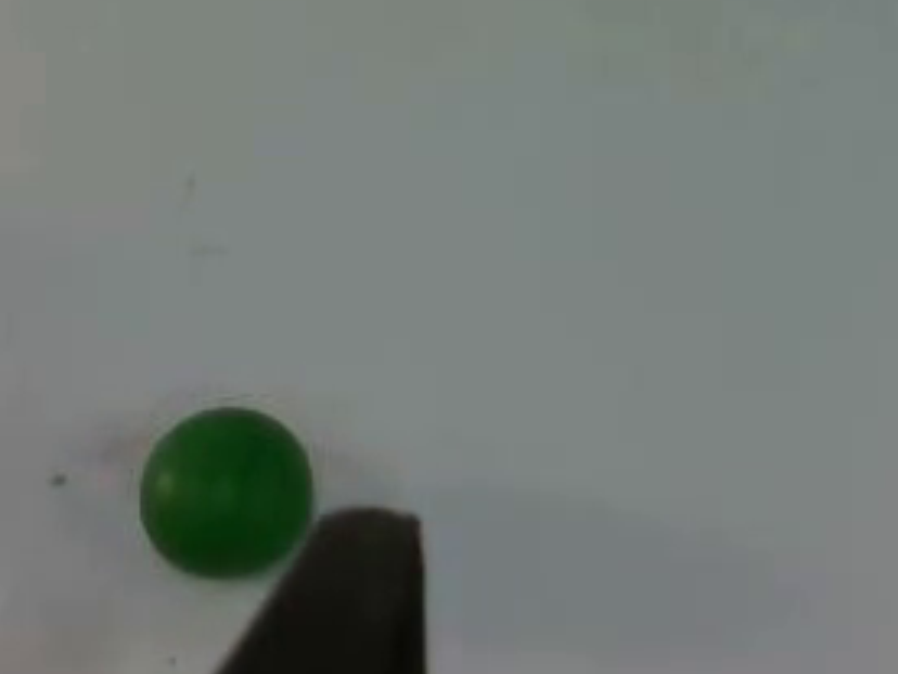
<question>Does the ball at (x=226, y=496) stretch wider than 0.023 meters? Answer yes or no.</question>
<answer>Yes.</answer>
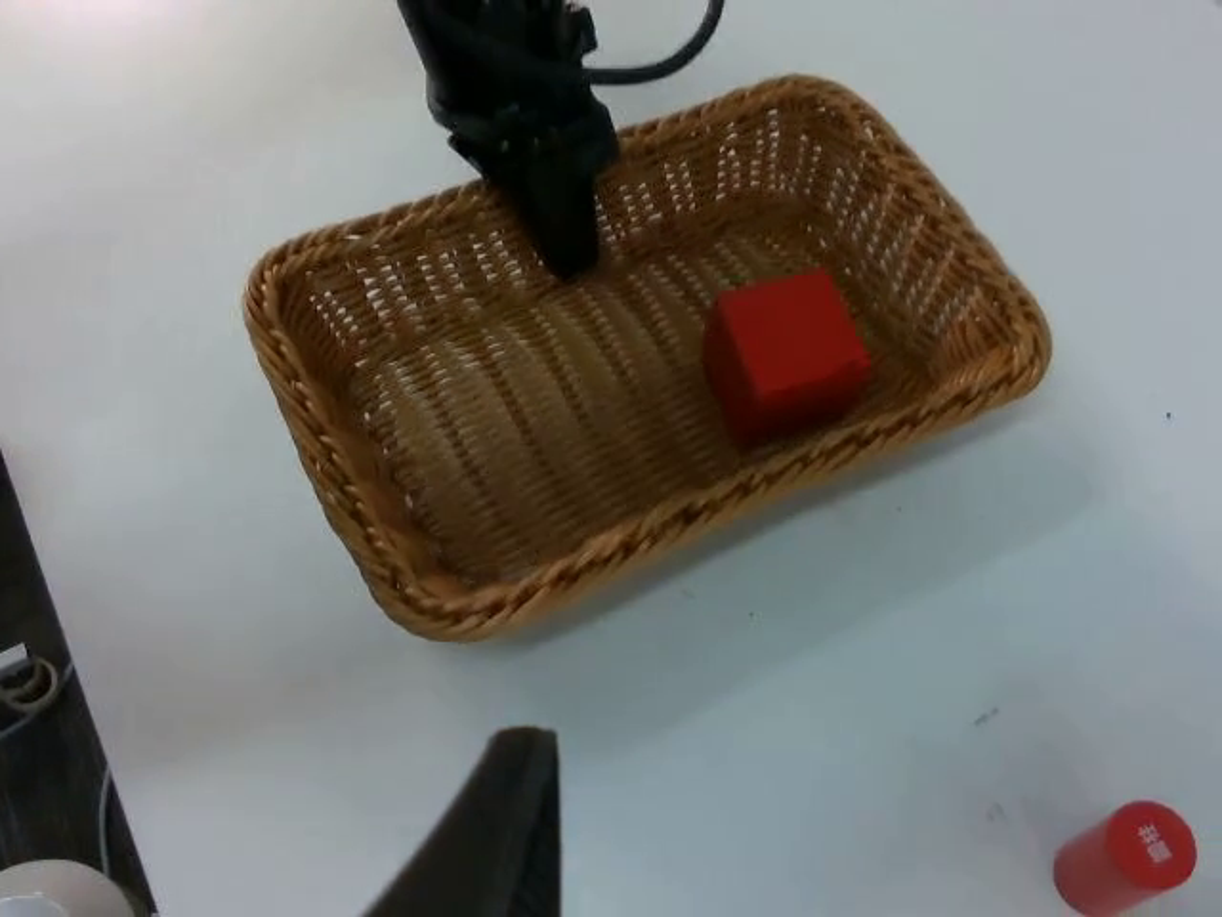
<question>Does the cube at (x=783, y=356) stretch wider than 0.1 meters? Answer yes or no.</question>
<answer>No.</answer>
